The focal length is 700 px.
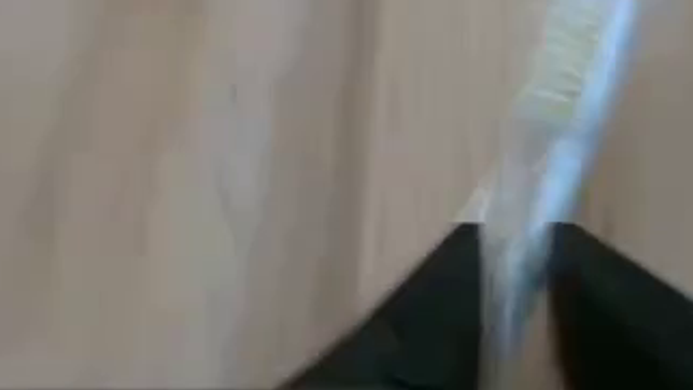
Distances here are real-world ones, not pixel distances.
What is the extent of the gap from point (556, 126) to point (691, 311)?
63 millimetres

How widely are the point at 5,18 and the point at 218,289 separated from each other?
0.343 ft

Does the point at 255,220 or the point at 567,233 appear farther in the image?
the point at 255,220

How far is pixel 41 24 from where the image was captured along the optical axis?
0.609ft

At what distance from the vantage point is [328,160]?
14.3 cm

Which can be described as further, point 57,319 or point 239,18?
point 239,18

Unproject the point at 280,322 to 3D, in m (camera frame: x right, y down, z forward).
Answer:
(-0.011, 0.023, 0.131)

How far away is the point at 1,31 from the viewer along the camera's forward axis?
18.9 centimetres

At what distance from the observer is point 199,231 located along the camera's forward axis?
145 millimetres

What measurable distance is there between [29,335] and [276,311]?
4.9 centimetres

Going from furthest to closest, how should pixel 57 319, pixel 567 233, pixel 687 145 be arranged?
pixel 57 319
pixel 687 145
pixel 567 233

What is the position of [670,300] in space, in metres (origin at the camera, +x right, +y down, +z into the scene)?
(0.036, 0.012, 0.075)

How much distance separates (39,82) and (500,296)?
0.406 ft

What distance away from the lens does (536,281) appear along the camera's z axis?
11.5 cm

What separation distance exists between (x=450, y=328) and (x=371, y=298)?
0.187 feet

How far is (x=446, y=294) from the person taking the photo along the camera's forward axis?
0.079 meters

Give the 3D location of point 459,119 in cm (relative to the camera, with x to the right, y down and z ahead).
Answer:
(2.3, -1.5, 13.6)

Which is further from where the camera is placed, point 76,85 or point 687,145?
point 76,85

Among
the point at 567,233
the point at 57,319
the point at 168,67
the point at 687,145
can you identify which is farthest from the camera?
the point at 168,67

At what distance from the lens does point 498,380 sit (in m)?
0.112

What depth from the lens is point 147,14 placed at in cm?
17.7

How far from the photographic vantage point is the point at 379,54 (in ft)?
0.498

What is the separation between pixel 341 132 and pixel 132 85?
54mm
